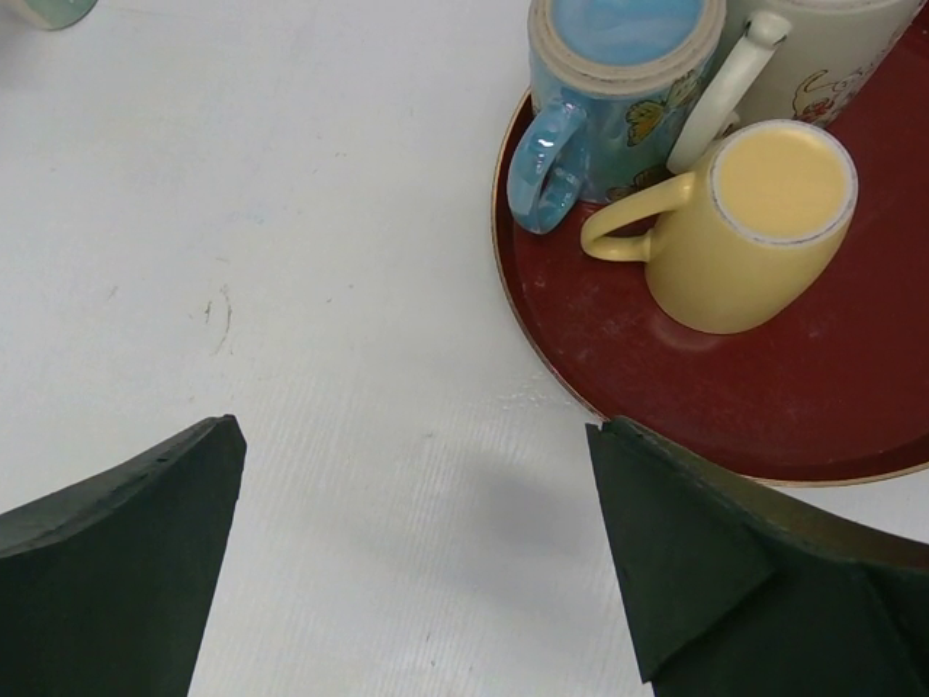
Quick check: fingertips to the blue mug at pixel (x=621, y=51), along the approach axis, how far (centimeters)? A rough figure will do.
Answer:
Roughly 19 cm
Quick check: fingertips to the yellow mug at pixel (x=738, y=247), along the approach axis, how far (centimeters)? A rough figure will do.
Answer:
Roughly 11 cm
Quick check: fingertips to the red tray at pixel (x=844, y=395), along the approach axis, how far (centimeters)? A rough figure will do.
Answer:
Roughly 10 cm
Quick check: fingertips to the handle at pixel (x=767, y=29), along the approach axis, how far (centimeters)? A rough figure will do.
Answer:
Roughly 19 cm
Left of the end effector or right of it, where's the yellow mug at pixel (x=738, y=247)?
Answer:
Right
